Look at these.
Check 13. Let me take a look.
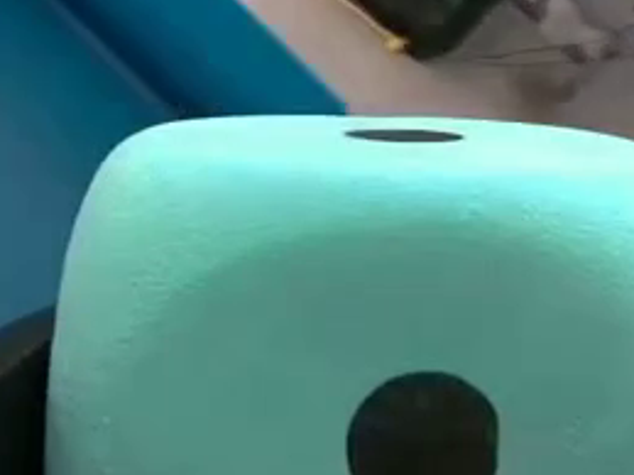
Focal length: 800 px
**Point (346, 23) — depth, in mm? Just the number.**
2628

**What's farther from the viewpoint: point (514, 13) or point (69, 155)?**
point (514, 13)

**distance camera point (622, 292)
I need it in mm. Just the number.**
76

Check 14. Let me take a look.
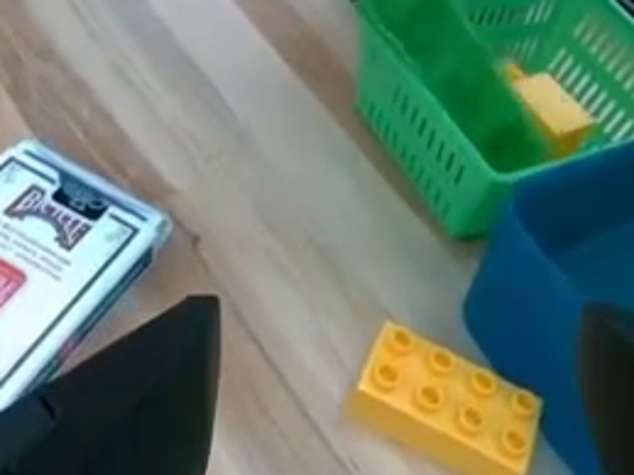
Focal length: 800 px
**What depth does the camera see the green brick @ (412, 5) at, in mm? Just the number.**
336

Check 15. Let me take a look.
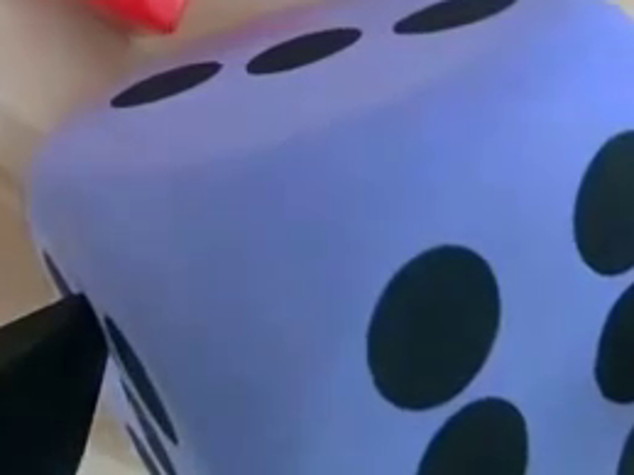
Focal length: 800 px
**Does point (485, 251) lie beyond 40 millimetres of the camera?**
Yes

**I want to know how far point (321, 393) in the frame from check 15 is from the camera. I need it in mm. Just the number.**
77

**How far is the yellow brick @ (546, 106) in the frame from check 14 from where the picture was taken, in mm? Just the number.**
374

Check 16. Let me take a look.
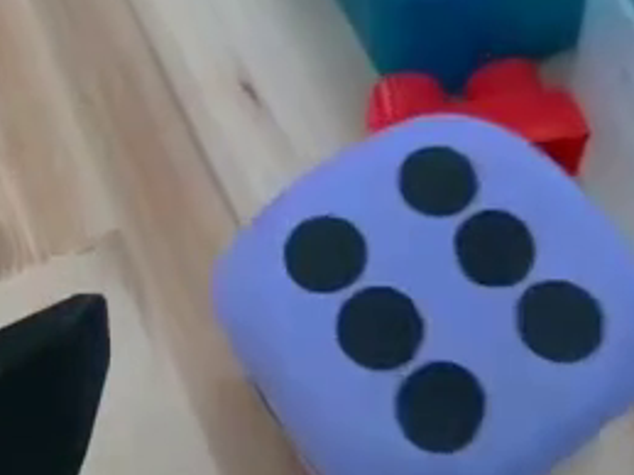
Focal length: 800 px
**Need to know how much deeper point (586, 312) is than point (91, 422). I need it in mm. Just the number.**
53

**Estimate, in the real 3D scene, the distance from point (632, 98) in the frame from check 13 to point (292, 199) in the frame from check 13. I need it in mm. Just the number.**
4104

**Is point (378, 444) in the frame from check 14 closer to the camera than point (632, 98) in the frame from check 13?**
Yes

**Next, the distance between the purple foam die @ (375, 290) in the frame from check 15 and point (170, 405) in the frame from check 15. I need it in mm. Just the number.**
25

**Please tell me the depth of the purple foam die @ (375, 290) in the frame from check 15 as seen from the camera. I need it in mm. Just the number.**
78

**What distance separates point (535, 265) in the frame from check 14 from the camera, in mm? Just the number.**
273

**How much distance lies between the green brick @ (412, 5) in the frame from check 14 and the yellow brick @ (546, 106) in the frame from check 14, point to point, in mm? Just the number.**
86

